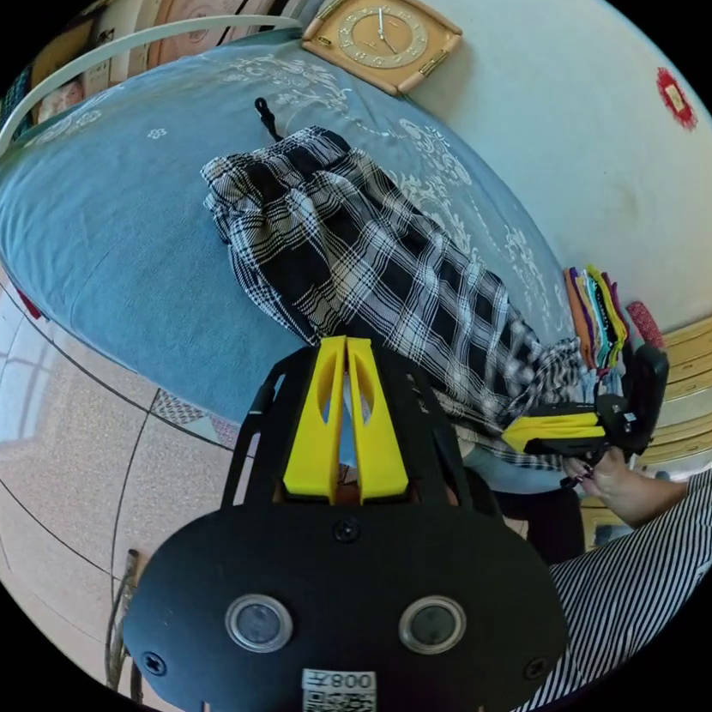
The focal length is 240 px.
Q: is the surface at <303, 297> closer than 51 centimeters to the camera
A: yes
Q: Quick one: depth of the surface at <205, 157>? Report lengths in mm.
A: 194 millimeters
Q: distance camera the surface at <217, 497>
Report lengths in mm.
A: 654 millimeters
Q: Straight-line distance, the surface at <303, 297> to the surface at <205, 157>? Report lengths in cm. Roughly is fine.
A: 23 centimeters
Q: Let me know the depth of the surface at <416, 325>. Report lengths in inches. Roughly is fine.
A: 12 inches
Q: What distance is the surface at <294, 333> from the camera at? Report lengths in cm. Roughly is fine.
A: 22 centimeters
